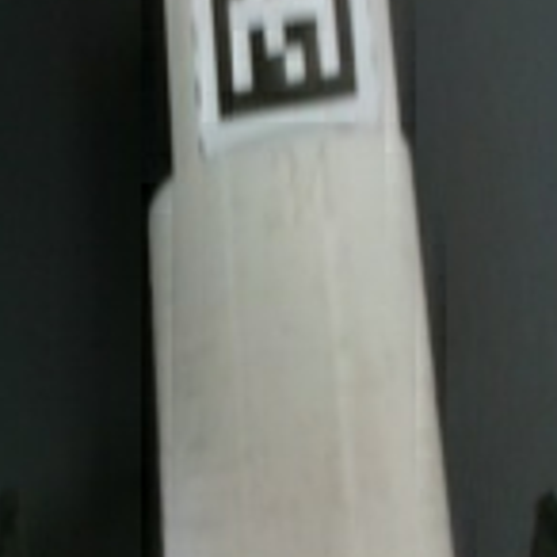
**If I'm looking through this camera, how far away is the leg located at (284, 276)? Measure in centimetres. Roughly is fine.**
8 centimetres

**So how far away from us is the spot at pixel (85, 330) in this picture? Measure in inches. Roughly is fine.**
4 inches

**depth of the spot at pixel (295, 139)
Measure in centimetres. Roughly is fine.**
8 centimetres

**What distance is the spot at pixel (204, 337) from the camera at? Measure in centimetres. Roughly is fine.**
8 centimetres

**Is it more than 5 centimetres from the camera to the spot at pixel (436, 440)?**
yes

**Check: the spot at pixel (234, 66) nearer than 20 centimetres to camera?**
yes

